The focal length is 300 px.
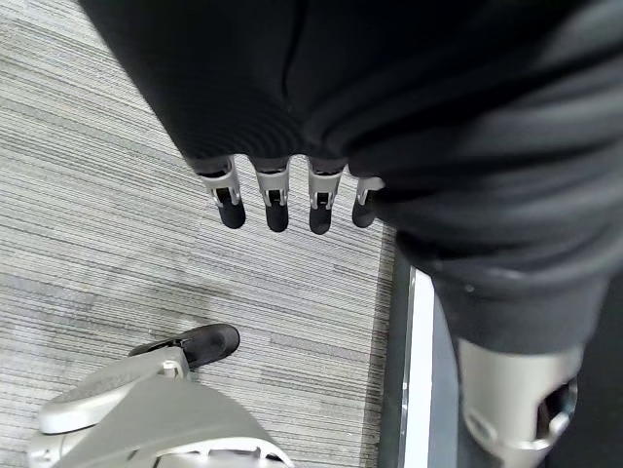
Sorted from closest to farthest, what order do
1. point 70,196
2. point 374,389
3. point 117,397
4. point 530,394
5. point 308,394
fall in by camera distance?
point 530,394, point 117,397, point 70,196, point 308,394, point 374,389

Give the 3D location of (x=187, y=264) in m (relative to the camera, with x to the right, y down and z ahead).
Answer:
(-0.248, 0.024, 0.576)

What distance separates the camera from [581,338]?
0.064 meters

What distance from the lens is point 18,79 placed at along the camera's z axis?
523 mm

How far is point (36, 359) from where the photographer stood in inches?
18.78

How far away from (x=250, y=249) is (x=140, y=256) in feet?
0.644

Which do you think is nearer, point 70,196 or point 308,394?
point 70,196

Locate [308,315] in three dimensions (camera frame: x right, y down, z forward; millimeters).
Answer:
(-22, 136, 650)

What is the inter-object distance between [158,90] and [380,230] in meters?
0.707

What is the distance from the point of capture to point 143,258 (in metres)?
0.552

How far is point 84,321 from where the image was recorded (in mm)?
507

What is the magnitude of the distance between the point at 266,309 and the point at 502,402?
565 millimetres

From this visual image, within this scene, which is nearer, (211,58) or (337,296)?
(211,58)

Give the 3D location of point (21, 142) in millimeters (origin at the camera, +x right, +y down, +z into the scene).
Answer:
(-503, -185, 512)

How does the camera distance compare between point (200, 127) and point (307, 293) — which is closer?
point (200, 127)

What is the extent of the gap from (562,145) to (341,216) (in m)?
0.673

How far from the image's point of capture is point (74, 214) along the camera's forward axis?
1.719 ft

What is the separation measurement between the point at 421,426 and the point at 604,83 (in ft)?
2.027

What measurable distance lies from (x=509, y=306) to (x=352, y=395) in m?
0.670

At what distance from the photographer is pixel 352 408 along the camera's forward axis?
657 mm

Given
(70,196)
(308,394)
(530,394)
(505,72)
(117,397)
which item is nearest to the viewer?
(505,72)

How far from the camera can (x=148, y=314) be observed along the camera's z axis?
54.2cm

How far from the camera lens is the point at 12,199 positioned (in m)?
0.496
